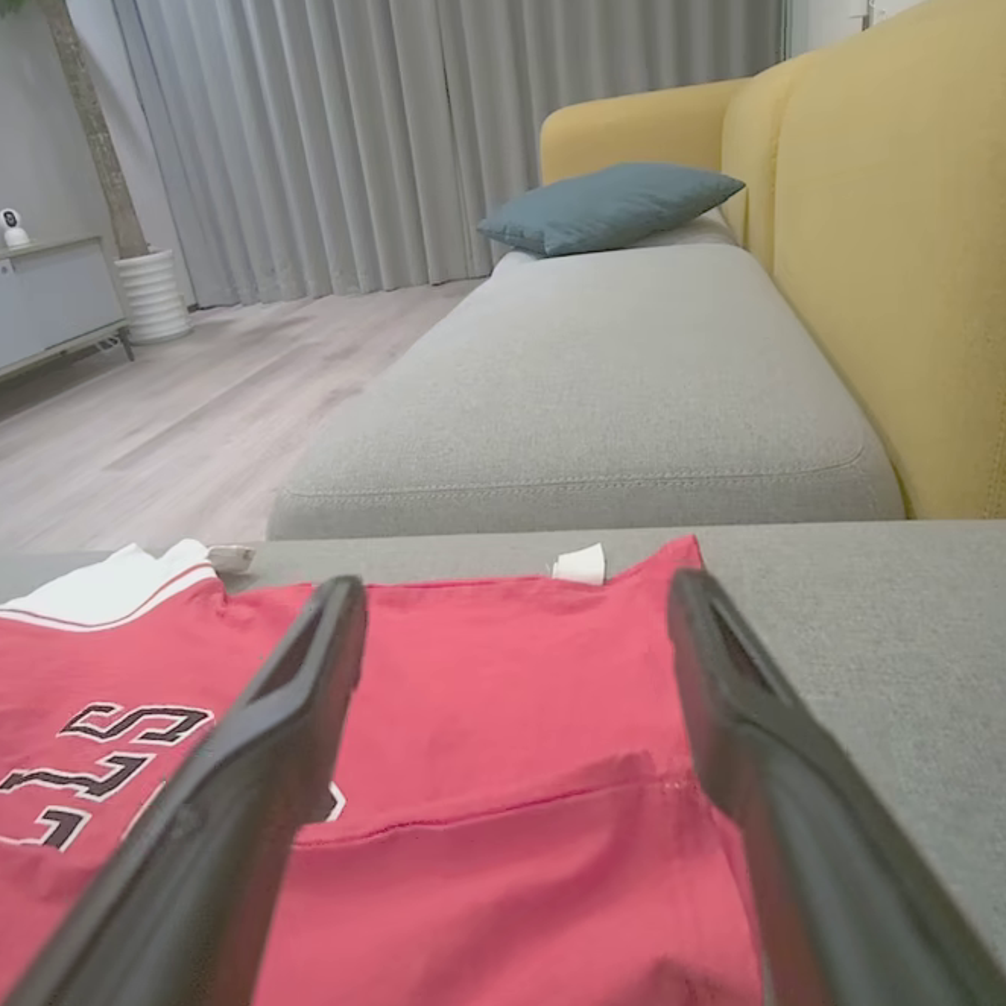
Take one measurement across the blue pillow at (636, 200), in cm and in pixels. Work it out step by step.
Real span ≈ 53.9 cm
Opposite edges: (495, 241), (725, 175)
Span in pixels = √((725 − 495)² + (241 − 175)²) = 239 px
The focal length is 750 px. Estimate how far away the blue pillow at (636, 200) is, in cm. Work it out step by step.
Distance = focal length × real span ÷ span in pixels = 750 × 53.9 ÷ 239 = 169.1 cm
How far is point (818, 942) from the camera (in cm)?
6.2
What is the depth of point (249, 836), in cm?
7.2
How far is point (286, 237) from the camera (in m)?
3.861
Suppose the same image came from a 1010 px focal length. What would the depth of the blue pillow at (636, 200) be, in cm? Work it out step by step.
Distance = focal length × real span ÷ span in pixels = 1010 × 53.9 ÷ 239 = 227.8 cm
